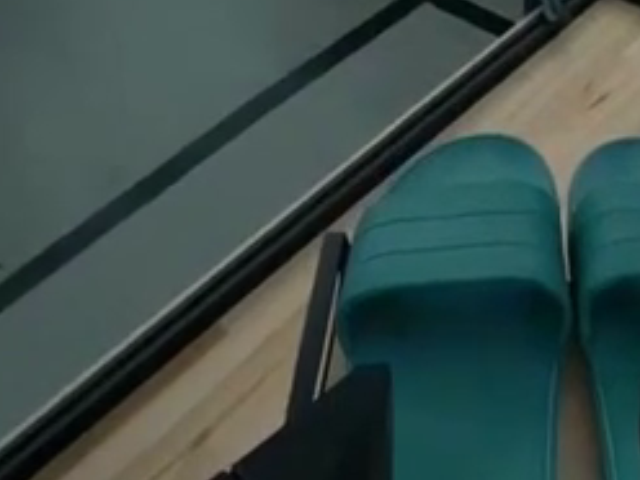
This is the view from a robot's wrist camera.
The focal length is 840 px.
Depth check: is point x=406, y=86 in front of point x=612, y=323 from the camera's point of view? nope
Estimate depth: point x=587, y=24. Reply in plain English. Maybe 764 millimetres.
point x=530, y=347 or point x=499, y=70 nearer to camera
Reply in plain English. Point x=530, y=347, by the look of it.
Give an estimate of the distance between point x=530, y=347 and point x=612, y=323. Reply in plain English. Around 37 millimetres.
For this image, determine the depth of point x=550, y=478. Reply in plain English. That's 313 millimetres.
